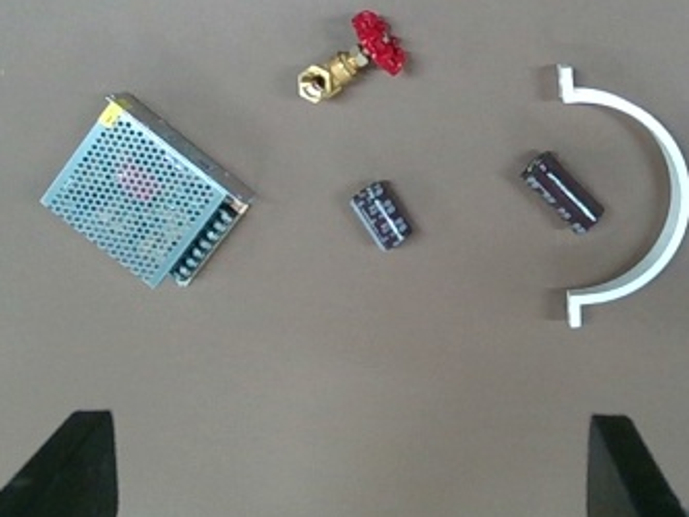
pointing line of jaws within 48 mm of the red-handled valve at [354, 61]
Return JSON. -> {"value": false}
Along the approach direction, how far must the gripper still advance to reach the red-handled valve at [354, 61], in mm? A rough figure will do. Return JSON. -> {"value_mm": 425}
